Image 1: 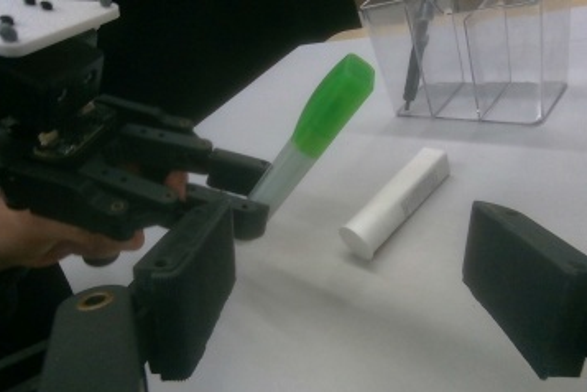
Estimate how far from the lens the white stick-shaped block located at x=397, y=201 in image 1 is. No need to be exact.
Depth: 22 centimeters.
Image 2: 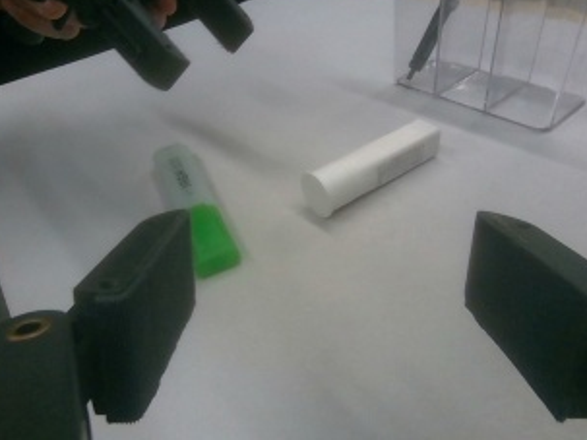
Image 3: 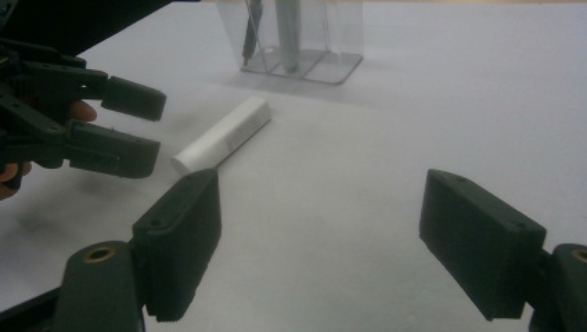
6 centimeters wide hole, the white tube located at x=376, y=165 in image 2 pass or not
yes
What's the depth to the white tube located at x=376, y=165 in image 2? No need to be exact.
23 centimeters or so.
